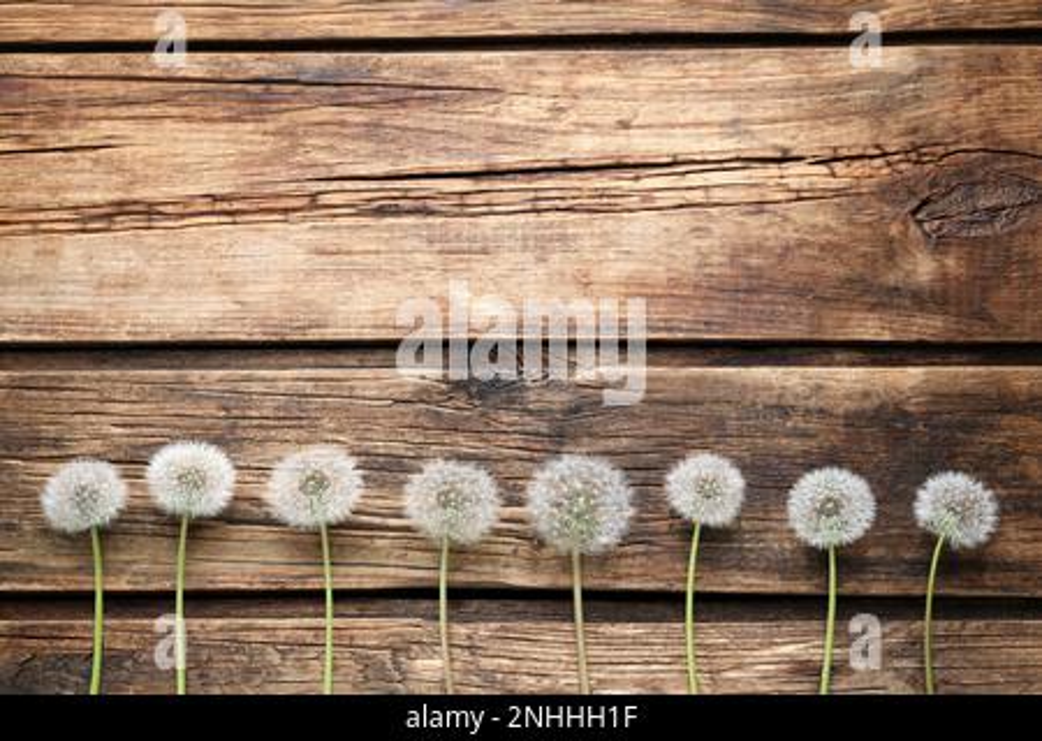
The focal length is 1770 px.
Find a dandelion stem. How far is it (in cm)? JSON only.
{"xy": [181, 612], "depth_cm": 80.3}
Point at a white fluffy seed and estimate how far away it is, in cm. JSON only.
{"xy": [580, 503], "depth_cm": 78.9}
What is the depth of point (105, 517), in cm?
79.4
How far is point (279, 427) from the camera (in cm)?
81.5
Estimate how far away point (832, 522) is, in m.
0.791
